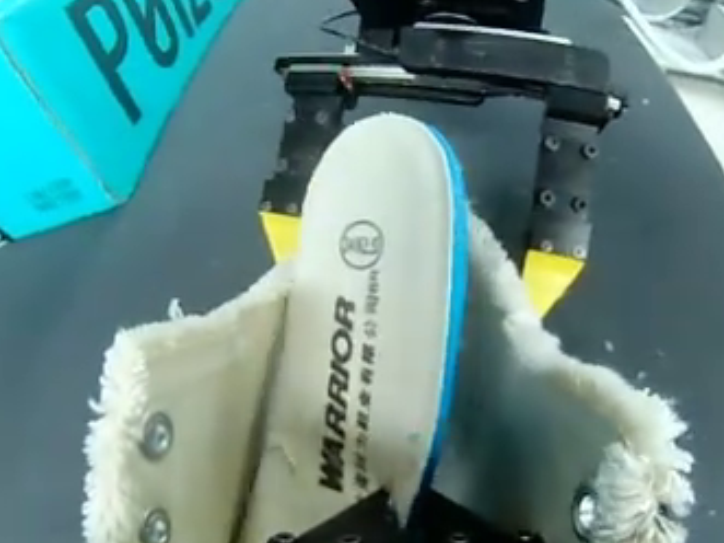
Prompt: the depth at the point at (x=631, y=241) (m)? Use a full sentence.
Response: Looking through the camera, the point at (x=631, y=241) is about 0.20 m away.

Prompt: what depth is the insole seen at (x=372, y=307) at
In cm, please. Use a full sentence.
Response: The camera is separated from the insole seen at (x=372, y=307) by 11 cm.

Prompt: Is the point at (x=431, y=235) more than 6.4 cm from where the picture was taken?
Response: yep

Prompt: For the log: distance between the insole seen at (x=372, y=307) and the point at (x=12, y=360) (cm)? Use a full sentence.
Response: The insole seen at (x=372, y=307) and the point at (x=12, y=360) are 26 cm apart.

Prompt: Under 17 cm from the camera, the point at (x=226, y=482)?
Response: yep

